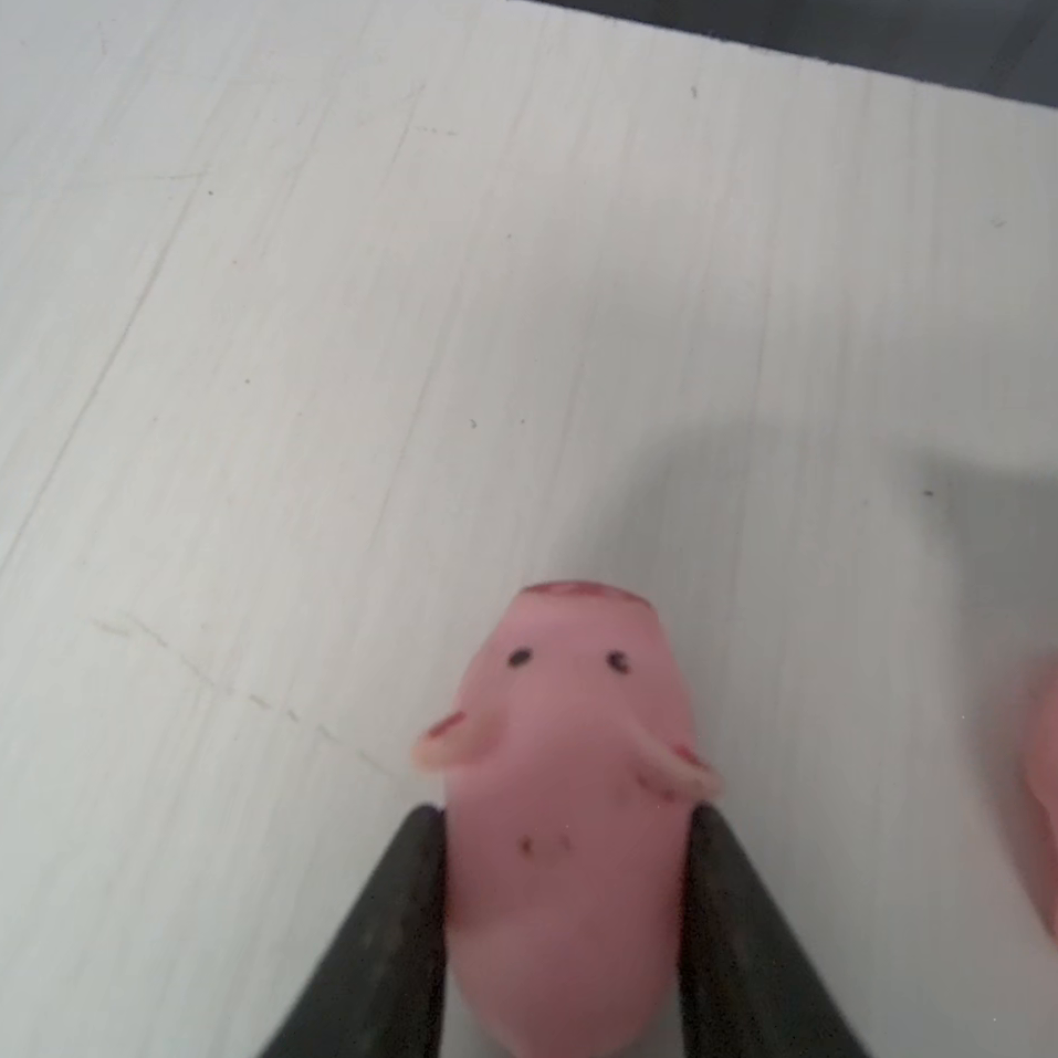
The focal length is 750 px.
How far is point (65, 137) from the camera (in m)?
0.149
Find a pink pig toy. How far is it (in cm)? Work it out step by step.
Location: (573, 714)
Endpoints: (449, 862), (690, 817)
Size in the image = sqrt((690 - 449)**2 + (862 - 817)**2) = 245 px
Physical size ~ 2.6 cm
Depth = focal length * physical size / size in the image = 750 * 2.6 / 245 = 8.0 cm
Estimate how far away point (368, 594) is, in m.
0.116
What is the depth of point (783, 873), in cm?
10.3
